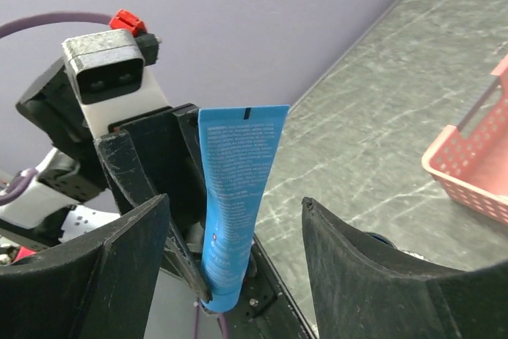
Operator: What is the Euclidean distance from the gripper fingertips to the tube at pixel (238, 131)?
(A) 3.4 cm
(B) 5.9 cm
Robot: (A) 3.4 cm
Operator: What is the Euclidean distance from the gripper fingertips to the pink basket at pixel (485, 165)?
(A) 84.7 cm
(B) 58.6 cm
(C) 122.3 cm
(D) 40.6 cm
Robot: (D) 40.6 cm
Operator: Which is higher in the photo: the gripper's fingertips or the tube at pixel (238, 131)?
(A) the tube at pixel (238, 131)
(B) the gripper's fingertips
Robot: (A) the tube at pixel (238, 131)
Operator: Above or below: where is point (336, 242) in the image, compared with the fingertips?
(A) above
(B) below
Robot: (B) below
